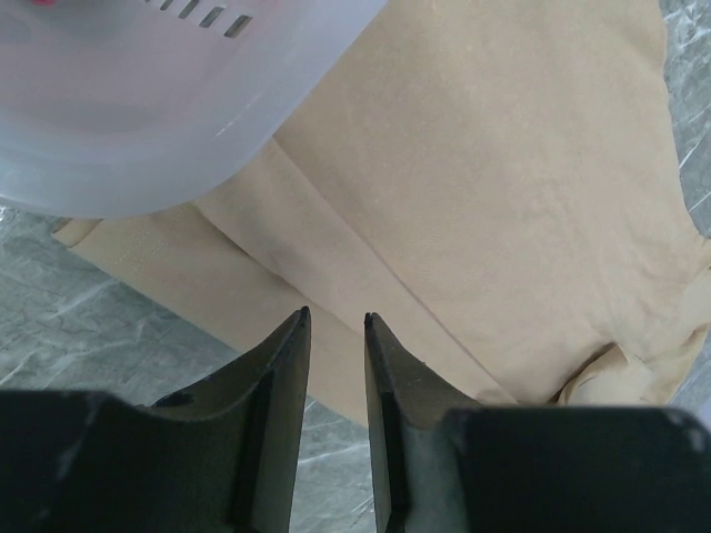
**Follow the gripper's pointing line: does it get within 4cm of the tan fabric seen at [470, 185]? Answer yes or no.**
No.

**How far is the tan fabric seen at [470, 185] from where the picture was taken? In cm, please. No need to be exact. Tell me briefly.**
Estimated at 26cm.

